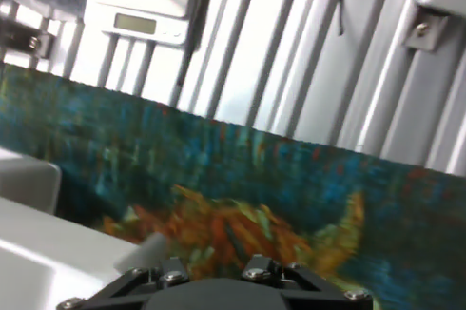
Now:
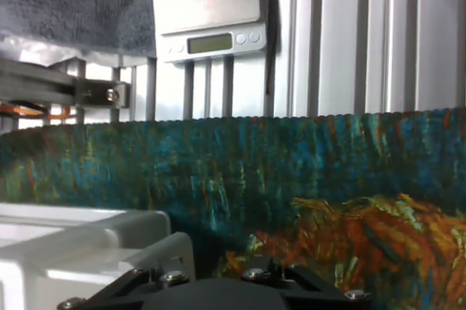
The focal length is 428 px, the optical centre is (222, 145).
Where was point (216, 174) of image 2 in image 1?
[113, 145]
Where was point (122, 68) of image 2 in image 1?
[51, 20]
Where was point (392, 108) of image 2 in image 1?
[276, 131]
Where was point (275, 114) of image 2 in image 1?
[179, 105]
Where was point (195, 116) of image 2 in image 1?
[108, 86]
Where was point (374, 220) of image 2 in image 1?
[235, 221]
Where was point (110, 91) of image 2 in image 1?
[34, 39]
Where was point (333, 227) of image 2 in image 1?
[201, 218]
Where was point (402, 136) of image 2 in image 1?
[277, 157]
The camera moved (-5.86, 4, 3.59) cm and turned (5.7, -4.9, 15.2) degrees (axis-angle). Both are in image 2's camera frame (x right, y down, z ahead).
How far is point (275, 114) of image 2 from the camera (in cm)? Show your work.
Match in image 1: (179, 105)
Lens distortion: small
Without the rotation = (179, 105) rotated by (-5.7, 4.9, -15.2) degrees = (212, 155)
Parallax in x = 212 - 275 = -63 px
Pixels from centre = 212 - 222 = -10 px
Depth = (focal length × move right - pixels from centre × move ahead) / parallax = (428 × (-5.86) - (-10) × 3.59) / (-63) = (-2508.08 - (-35.9)) / (-63) = -2472.18 / (-63) = 39.2 cm
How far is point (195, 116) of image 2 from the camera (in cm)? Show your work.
Match in image 1: (108, 86)
Lens distortion: small
Without the rotation = (108, 86) rotated by (-5.7, 4.9, -15.2) degrees = (141, 156)
Parallax in x = 141 - 195 = -54 px
Pixels from centre = 141 - 222 = -81 px
Depth = (focal length × move right - pixels from centre × move ahead) / parallax = (428 × (-5.86) - (-81) × 3.59) / (-54) = (-2508.08 - (-290.79)) / (-54) = -2217.29 / (-54) = 41.1 cm
